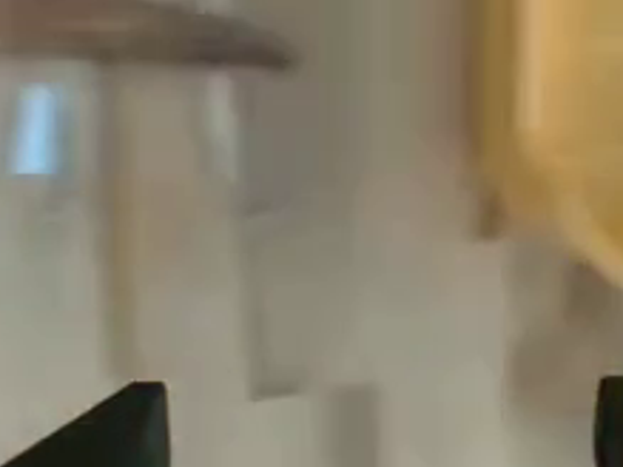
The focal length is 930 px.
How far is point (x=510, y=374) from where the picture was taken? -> 31.4 centimeters or so.
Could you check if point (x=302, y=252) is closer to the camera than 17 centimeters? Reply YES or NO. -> NO
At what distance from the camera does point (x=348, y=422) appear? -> Approximately 30.0 centimeters.
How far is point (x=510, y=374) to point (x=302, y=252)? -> Somewhere around 8.5 centimeters.
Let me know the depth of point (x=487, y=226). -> About 30.8 centimeters from the camera.
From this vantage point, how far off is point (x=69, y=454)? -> That's 8.3 centimeters.
